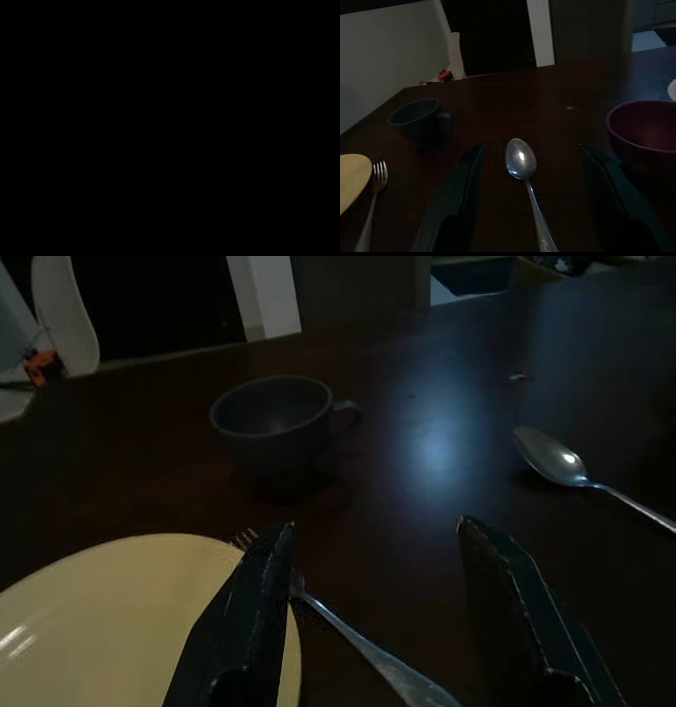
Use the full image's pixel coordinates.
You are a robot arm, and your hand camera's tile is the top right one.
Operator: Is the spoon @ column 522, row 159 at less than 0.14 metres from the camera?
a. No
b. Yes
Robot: a. No
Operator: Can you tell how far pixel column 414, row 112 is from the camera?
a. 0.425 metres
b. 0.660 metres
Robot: a. 0.425 metres
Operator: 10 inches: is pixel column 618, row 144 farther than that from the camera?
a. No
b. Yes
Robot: a. No
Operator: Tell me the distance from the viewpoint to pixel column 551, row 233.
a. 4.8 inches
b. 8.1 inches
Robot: b. 8.1 inches
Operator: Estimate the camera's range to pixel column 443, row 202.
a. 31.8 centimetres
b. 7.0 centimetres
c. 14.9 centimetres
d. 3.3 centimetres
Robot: b. 7.0 centimetres
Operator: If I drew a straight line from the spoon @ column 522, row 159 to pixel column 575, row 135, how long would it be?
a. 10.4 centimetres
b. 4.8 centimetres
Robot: a. 10.4 centimetres
